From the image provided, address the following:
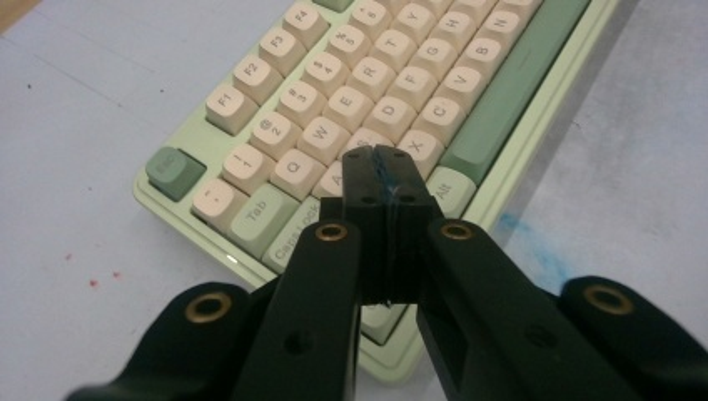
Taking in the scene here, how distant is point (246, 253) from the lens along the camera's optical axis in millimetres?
143

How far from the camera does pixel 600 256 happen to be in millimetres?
145

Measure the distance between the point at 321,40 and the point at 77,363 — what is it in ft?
0.61

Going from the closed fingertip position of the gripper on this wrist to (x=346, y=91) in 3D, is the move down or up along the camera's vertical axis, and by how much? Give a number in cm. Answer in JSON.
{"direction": "up", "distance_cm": 4.4}

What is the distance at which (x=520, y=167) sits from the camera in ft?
0.48

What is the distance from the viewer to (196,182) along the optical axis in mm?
156

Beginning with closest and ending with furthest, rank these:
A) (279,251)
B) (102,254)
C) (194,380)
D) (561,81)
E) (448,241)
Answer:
(194,380), (448,241), (279,251), (561,81), (102,254)

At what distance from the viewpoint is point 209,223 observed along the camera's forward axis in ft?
0.48

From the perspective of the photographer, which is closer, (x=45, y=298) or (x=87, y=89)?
(x=45, y=298)

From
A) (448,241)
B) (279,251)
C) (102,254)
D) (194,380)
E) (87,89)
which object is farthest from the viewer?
(87,89)

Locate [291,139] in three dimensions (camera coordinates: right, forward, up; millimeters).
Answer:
(-27, 155, 26)

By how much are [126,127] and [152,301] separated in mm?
112

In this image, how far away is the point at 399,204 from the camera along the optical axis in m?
0.08

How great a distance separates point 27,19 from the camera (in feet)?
0.92

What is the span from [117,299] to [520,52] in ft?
0.71

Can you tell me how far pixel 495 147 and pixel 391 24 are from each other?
0.08m

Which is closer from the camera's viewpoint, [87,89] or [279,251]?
[279,251]

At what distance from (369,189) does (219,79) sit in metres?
0.17

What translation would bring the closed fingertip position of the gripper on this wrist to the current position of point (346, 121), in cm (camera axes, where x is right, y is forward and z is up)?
(-0.8, 4.8, 3.0)

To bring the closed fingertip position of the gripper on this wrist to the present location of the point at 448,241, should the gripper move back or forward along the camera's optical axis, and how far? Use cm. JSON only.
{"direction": "back", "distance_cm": 3.2}

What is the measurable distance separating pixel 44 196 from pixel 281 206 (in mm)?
160

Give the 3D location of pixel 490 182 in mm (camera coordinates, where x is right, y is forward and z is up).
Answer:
(53, 142, 7)

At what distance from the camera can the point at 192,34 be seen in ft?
0.80

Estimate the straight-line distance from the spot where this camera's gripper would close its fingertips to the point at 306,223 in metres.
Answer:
0.04

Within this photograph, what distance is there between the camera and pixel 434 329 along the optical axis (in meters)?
0.08

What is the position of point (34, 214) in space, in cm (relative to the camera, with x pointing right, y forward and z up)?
(-17.8, 20.0, -0.8)

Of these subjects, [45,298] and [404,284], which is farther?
[45,298]
